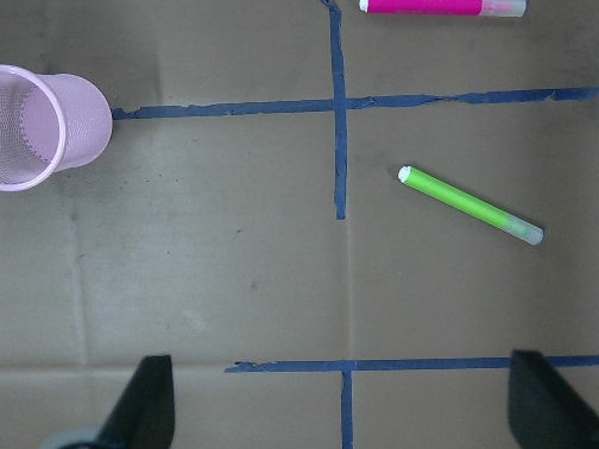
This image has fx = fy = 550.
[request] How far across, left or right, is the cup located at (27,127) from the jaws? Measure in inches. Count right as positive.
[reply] -9.8
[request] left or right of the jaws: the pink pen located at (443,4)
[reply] right
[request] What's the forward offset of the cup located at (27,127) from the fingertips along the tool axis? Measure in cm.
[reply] 32.8
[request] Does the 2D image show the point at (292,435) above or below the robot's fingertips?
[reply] Below
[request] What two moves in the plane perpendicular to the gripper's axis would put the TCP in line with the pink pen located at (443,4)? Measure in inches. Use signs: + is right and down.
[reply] 4.2, -6.4
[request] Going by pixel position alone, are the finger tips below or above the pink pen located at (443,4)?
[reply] Below
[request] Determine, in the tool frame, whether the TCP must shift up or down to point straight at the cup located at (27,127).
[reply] up
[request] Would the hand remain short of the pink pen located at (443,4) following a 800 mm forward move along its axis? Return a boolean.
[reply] False
